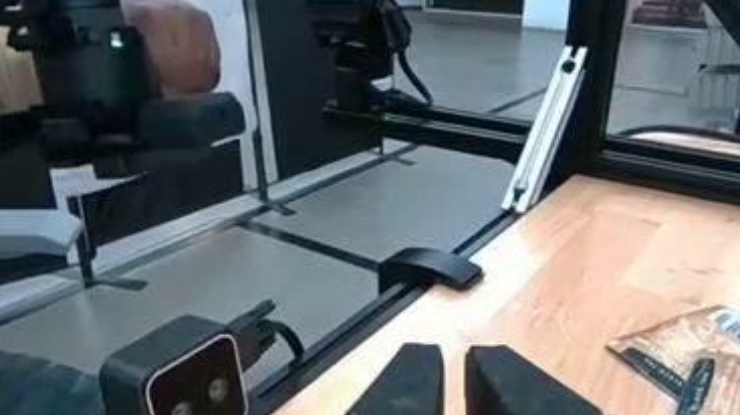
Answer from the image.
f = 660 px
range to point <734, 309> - 0.35 m
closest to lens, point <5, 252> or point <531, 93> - point <5, 252>
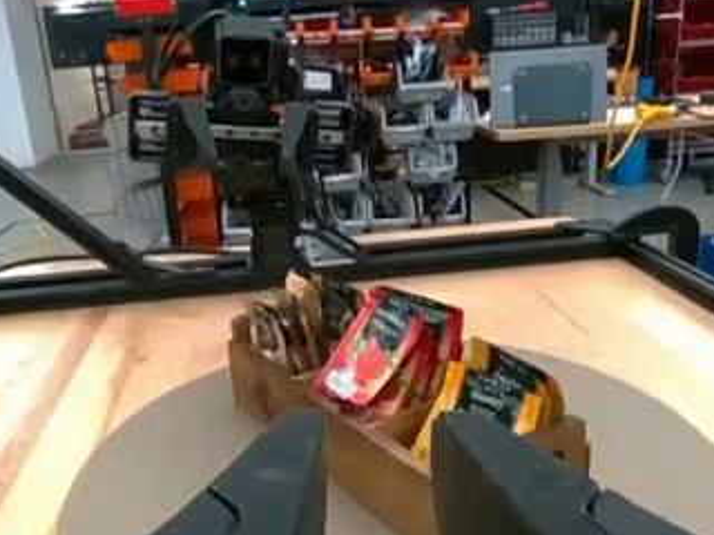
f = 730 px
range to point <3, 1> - 4.54 m
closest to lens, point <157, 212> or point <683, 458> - point <683, 458>
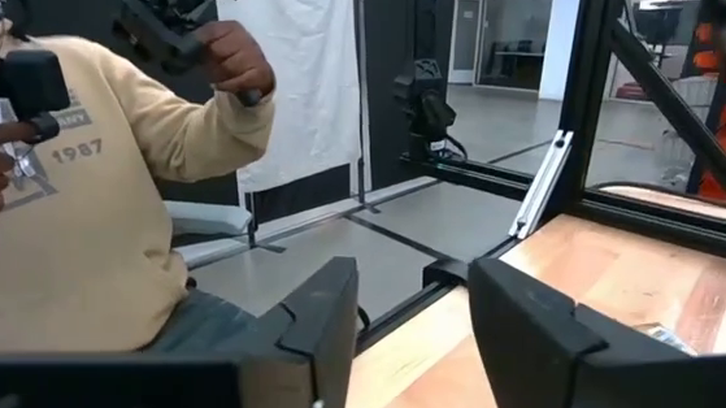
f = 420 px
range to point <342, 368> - 0.08 m
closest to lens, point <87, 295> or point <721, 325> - point <721, 325>
